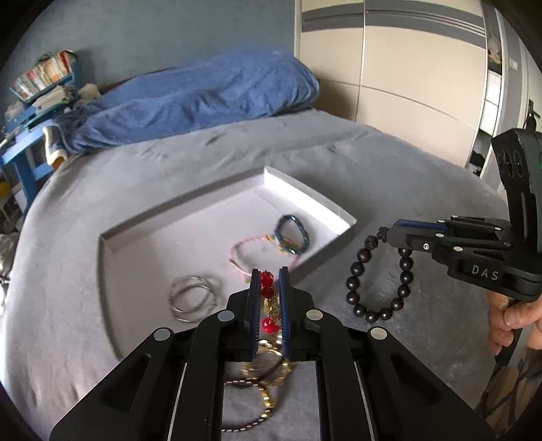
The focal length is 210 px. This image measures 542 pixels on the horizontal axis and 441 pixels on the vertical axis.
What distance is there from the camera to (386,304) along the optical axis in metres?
0.19

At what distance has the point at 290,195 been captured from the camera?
329mm

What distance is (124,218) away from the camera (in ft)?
1.00

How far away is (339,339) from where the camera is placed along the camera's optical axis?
63 millimetres

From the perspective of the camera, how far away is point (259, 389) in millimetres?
130

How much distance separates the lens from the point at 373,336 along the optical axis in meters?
0.06

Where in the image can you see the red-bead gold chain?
(268, 292)

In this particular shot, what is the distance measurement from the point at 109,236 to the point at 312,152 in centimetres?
48.2

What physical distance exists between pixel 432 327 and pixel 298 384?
0.15 m

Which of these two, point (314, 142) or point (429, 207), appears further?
point (314, 142)

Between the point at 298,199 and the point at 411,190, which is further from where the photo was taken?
the point at 411,190

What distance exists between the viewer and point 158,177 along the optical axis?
0.42 metres

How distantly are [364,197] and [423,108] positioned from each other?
1101 mm

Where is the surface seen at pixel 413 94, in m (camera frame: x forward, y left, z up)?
(0.862, -0.865, 0.791)

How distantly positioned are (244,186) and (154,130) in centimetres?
68.6

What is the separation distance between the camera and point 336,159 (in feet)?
1.55

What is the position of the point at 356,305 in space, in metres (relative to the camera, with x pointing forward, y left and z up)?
(0.185, -0.086, -0.081)
